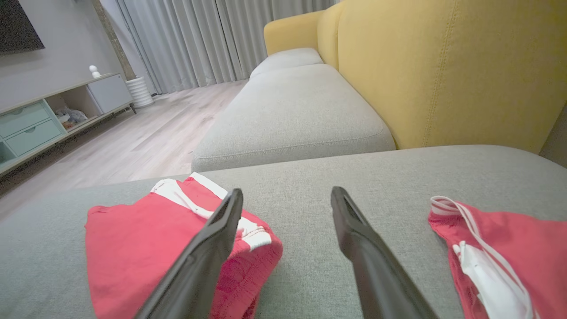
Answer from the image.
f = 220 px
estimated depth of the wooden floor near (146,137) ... 188cm
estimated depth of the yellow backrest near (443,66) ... 40cm
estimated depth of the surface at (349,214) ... 9cm
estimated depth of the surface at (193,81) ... 353cm
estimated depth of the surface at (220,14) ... 302cm
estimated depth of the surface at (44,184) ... 145cm
